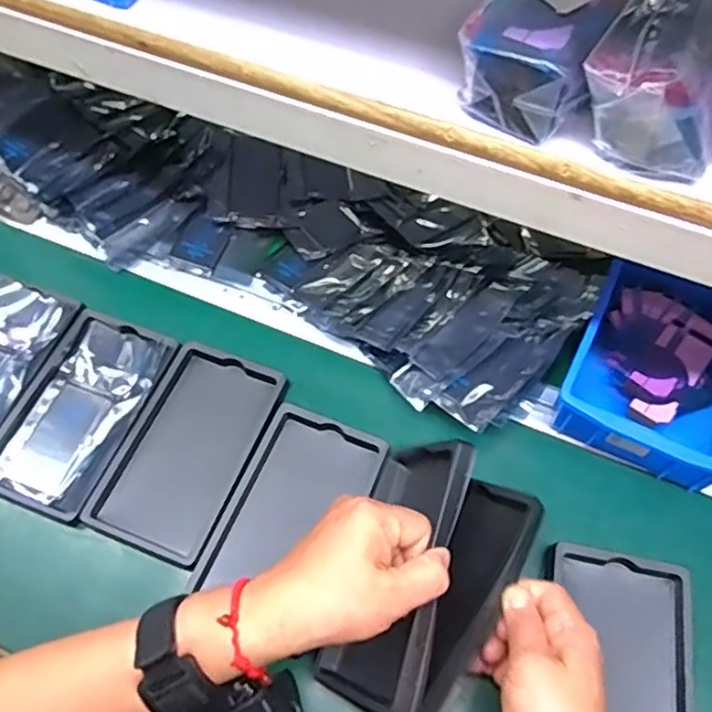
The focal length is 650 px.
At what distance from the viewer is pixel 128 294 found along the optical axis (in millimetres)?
586

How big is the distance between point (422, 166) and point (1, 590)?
0.404 meters

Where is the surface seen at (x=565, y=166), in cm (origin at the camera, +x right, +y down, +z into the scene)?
(11.4, -10.3, 34.8)

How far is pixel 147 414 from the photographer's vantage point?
513mm

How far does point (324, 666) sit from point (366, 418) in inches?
7.18

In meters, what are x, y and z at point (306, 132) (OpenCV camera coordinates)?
(-0.031, -0.146, 0.425)

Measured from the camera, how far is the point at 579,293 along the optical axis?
0.516 m

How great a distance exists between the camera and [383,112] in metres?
0.370

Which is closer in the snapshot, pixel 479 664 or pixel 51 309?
pixel 479 664

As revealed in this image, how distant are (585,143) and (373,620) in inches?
10.84

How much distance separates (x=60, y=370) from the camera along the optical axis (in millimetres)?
535

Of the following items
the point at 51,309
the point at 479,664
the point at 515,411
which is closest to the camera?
the point at 479,664

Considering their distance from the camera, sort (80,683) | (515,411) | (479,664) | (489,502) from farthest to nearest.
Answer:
(515,411)
(489,502)
(479,664)
(80,683)

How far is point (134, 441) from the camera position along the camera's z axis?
1.652 ft

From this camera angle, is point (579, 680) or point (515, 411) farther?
point (515, 411)

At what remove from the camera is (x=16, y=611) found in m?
0.454

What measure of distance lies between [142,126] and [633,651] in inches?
23.68

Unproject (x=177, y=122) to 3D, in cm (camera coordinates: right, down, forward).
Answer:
(-16.9, -22.4, 62.9)

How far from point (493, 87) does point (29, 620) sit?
1.465ft

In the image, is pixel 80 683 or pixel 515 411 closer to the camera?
pixel 80 683

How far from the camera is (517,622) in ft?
1.238

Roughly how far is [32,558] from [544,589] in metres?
0.352

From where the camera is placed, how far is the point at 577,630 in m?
0.368
